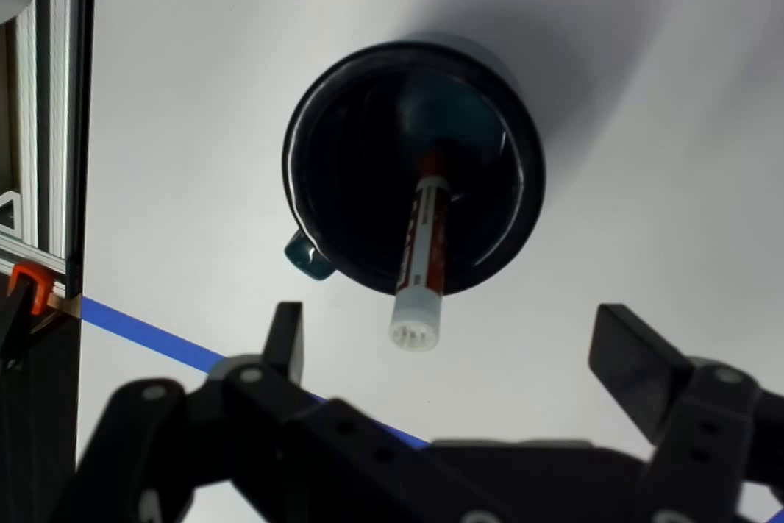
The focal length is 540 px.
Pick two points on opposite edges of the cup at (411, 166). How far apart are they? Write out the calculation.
Real span ≈ 10.0 cm
Opposite edges: (282, 166), (543, 166)
Apparent span = 543 - 282 = 261 px
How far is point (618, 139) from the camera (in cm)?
26.7
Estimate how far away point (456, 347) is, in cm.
34.8
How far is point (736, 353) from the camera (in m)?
0.303
